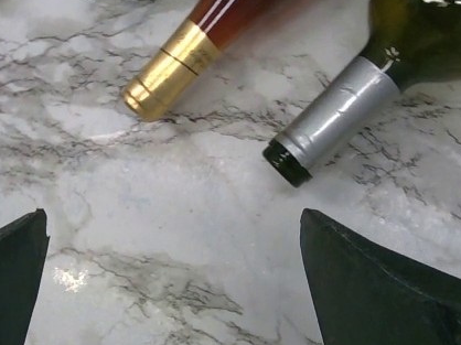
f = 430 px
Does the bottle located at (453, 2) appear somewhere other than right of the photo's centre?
no
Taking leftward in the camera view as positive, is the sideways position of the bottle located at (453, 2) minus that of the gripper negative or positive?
negative
